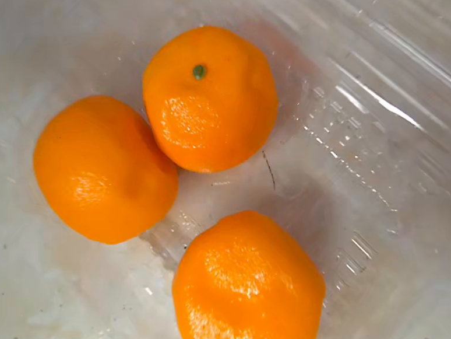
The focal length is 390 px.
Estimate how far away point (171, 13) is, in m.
0.278
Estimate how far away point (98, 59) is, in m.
0.281
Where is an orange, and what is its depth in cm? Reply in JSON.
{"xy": [247, 287], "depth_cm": 18.0}
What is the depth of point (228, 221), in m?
0.192
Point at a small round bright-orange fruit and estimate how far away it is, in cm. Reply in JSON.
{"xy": [108, 182], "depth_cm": 19.6}
